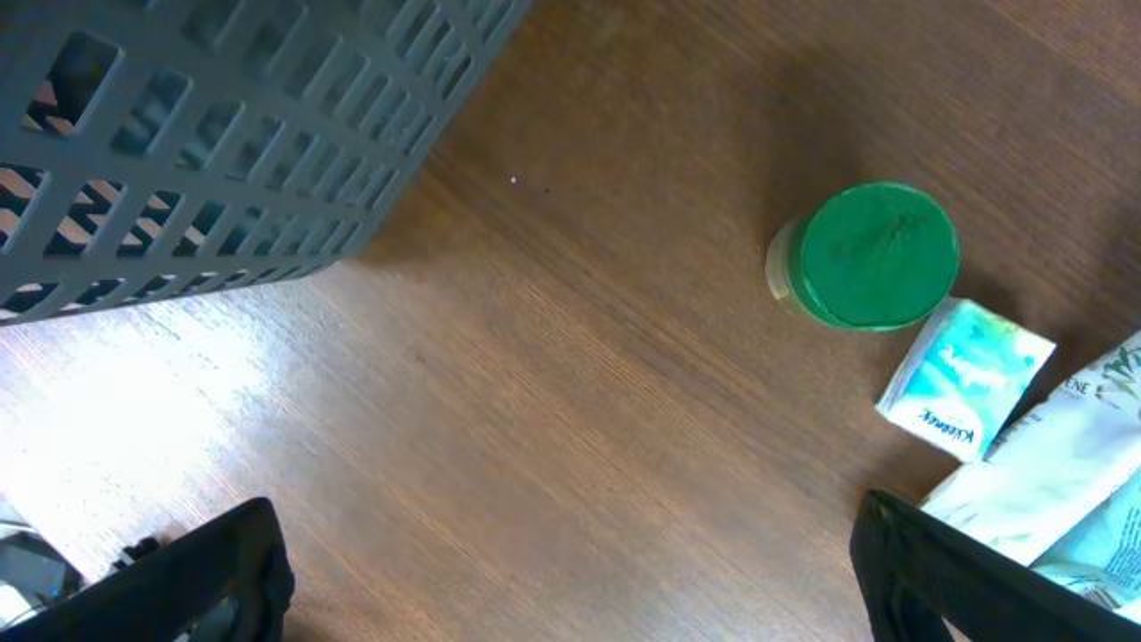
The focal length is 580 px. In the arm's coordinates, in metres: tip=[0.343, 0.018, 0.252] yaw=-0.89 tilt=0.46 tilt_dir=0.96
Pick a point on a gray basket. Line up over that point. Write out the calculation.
Gray basket: pixel (216, 163)
Going straight down, the gripper lands at: (629, 369)
Offset right in the image ≈ -0.127 m
Offset up in the image ≈ 0.083 m
Image right, in the arm's axes = (cos(yaw), sin(yaw)) = (cos(-0.89), sin(-0.89)) = (0.629, -0.777)
Image up, in the arm's axes = (-sin(yaw), cos(yaw)) = (0.777, 0.629)
Move = offset right × image right + offset up × image up = -0.127 × (0.629, -0.777) + 0.083 × (0.777, 0.629) = (-0.015, 0.151) m
Goal = tip + move = (0.343, 0.018) + (-0.015, 0.151) = (0.328, 0.169) m
Length of the move = √((-0.015)² + 0.151²) = 0.152 m
Lined up before moving (within 0.02 m)? 0.152 ≥ 0.02, so no
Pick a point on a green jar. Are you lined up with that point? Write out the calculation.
Green jar: pixel (874, 259)
Going straight down, the gripper lands at: (629, 369)
Offset right in the image ≈ 0.110 m
Offset up in the image ≈ 0.059 m
Image right, in the arm's axes = (cos(yaw), sin(yaw)) = (cos(-0.89), sin(-0.89)) = (0.629, -0.777)
Image up, in the arm's axes = (-sin(yaw), cos(yaw)) = (0.777, 0.629)
Move = offset right × image right + offset up × image up = 0.110 × (0.629, -0.777) + 0.059 × (0.777, 0.629) = (0.115, -0.048) m
Goal = tip + move = (0.343, 0.018) + (0.115, -0.048) = (0.458, -0.030) m
Length of the move = √(0.115² + (-0.048)²) = 0.125 m
Lined up (within 0.02 m)? 0.125 ≥ 0.02, so no
